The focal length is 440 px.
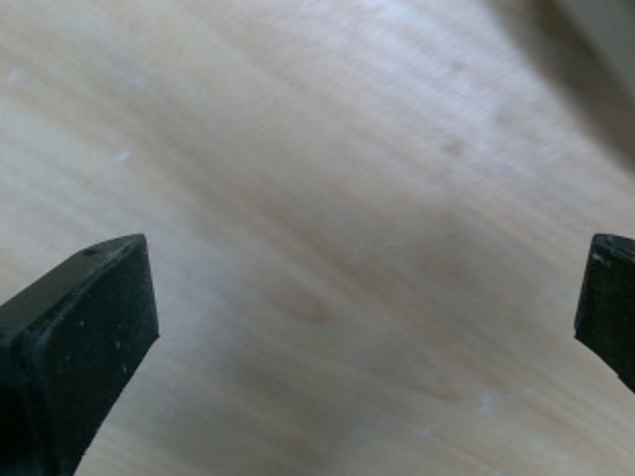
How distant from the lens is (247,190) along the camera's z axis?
4.55 inches

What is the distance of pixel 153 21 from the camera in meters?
0.105

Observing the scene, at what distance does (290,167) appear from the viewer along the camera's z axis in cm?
11.4

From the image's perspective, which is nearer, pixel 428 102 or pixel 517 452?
pixel 428 102

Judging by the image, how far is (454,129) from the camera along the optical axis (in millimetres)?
113

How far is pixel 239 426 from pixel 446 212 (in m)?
0.088

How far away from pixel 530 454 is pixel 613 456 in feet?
0.097

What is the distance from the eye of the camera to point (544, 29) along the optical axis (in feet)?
0.353

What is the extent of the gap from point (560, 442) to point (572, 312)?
46mm

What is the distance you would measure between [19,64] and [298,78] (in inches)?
2.57

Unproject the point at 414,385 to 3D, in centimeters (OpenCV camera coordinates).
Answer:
(2.9, 4.5, 13.2)

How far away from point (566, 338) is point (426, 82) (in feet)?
0.286

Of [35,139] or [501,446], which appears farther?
[501,446]

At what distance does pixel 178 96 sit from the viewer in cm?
10.9

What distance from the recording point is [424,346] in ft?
0.423

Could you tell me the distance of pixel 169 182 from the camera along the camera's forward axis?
0.114m

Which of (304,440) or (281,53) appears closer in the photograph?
(281,53)

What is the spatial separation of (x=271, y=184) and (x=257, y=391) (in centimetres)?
6.1

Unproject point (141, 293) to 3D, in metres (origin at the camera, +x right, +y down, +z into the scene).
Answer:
(-0.032, 0.010, 0.083)

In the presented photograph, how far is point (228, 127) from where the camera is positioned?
0.366 feet

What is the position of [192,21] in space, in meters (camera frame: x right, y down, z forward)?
(-0.029, -0.051, 0.105)
